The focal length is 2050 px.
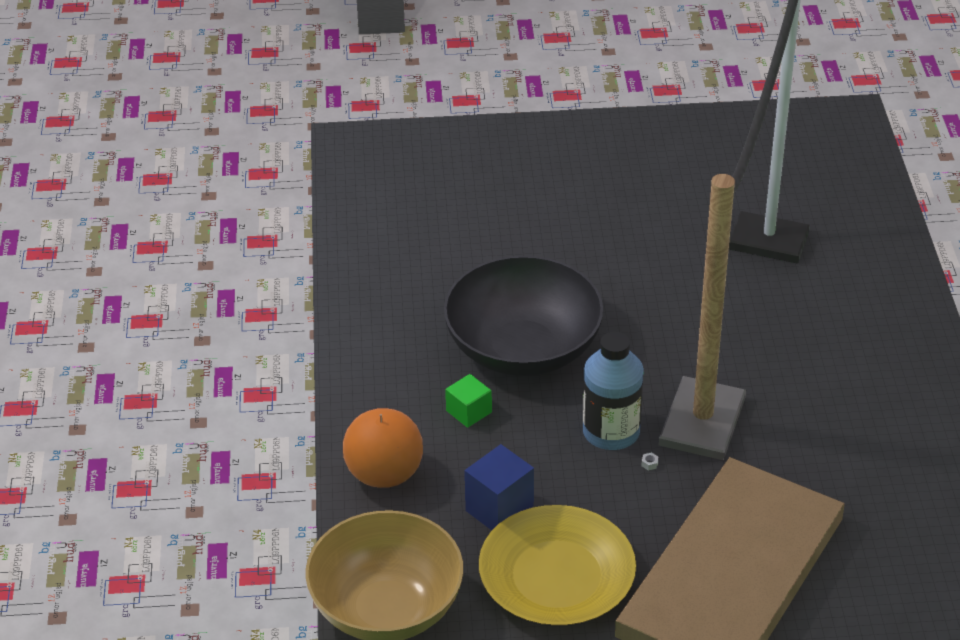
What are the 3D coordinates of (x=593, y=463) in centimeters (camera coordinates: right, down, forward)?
(12.0, 15.1, 216.0)

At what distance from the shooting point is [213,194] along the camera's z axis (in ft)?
11.58

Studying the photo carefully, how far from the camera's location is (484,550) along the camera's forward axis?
2046 mm

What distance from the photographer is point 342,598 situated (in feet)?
6.62

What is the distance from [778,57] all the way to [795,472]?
43.7 cm

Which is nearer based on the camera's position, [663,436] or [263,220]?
[663,436]

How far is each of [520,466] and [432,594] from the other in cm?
16.1

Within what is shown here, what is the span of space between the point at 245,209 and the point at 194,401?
0.47 m

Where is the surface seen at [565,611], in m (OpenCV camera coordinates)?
(0.084, 0.285, 2.001)

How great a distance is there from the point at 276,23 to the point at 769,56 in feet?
3.07

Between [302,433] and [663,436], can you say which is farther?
[302,433]

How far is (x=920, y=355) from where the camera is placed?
227.5 cm

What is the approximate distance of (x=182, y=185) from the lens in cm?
354.8

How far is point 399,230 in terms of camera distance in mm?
2447

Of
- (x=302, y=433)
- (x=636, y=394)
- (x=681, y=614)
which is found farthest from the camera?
(x=302, y=433)

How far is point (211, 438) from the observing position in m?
3.09

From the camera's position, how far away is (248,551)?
2927 millimetres
